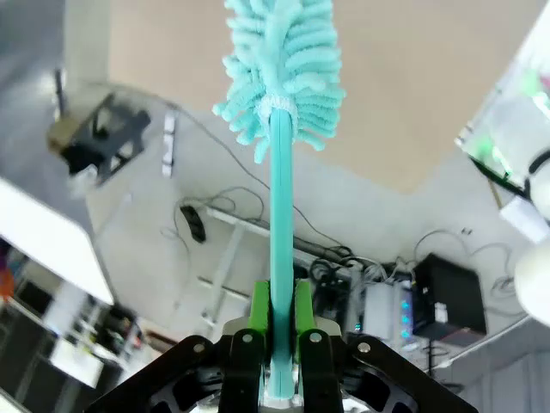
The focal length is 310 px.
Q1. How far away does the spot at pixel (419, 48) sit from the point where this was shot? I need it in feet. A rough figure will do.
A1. 1 ft

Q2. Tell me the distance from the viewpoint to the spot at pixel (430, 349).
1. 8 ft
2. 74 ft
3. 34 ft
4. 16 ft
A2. 1

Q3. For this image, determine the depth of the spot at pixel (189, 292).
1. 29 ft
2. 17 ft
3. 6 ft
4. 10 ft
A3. 4

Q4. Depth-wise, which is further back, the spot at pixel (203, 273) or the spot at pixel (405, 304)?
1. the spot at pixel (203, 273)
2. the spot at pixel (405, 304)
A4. 1

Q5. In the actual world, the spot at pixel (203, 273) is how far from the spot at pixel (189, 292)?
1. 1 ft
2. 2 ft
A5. 2

